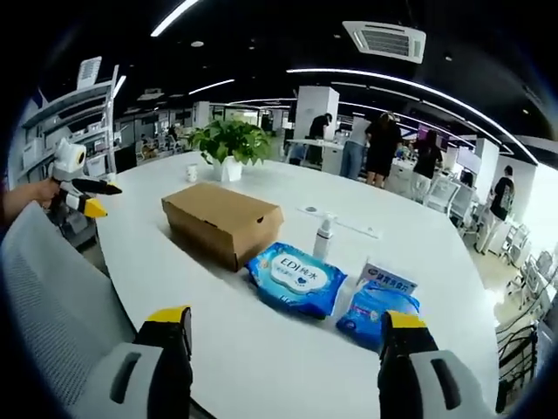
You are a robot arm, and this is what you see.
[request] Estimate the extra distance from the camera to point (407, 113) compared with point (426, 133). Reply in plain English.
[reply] That's about 2.31 meters.
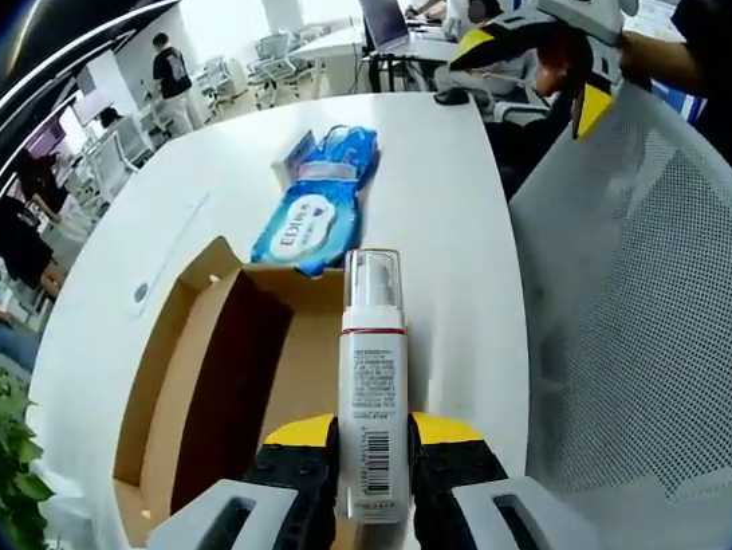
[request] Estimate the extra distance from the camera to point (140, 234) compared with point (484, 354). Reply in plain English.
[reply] That's about 0.25 meters.
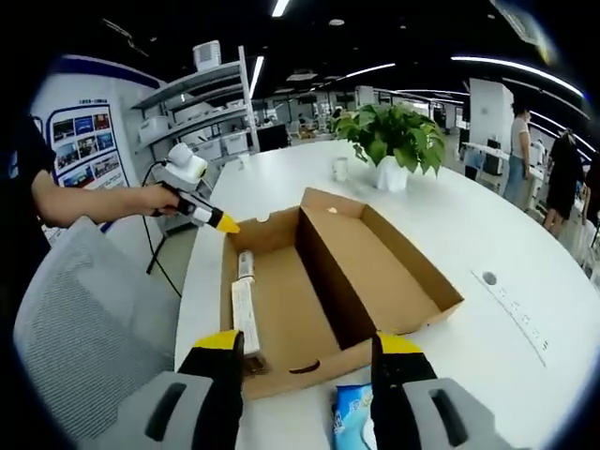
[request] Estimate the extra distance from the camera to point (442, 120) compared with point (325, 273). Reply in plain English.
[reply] That's about 3.91 meters.
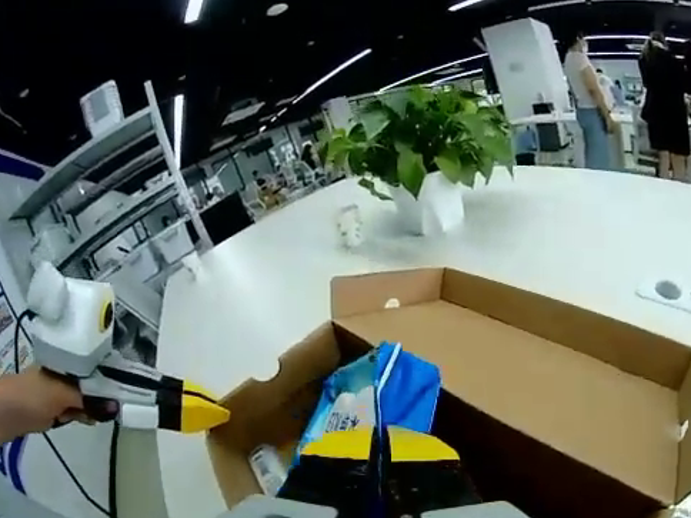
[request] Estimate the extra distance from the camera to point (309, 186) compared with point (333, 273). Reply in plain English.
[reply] That's about 5.48 meters.
